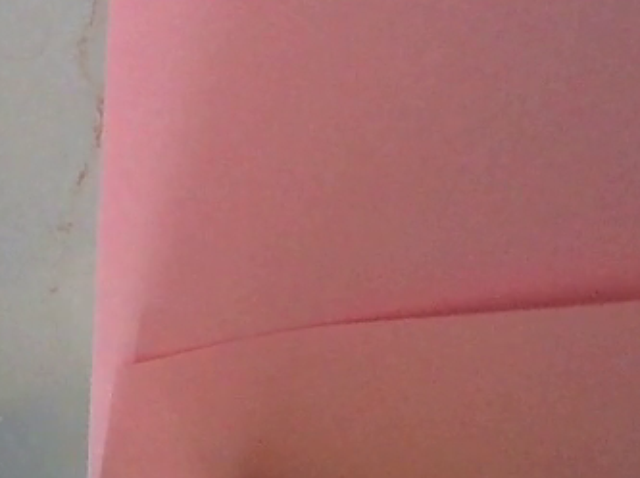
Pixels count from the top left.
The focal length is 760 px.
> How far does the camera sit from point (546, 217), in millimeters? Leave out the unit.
63
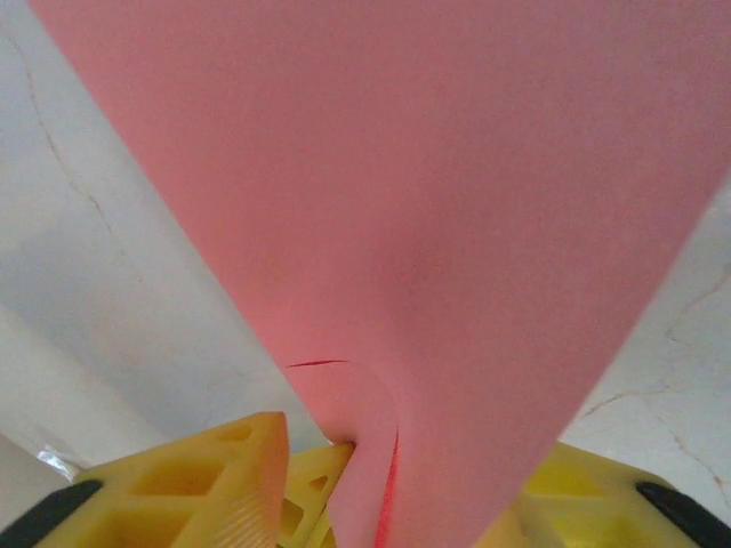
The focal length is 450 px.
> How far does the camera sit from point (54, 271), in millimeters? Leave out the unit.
184
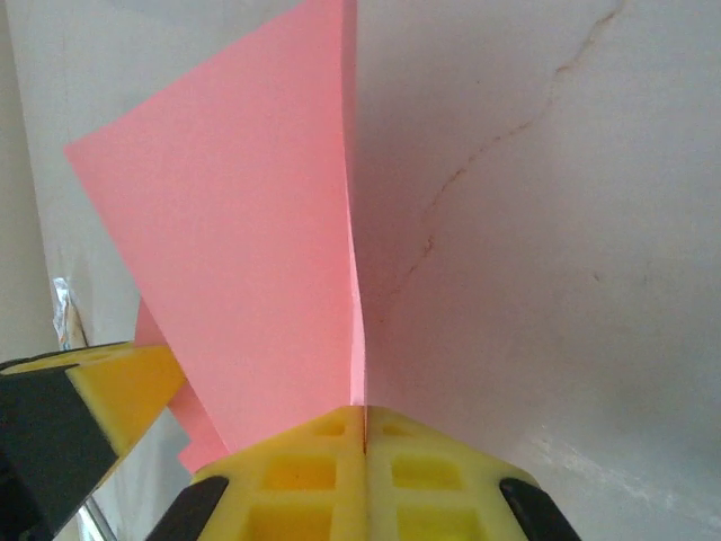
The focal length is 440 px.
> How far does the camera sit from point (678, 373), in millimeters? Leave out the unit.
85
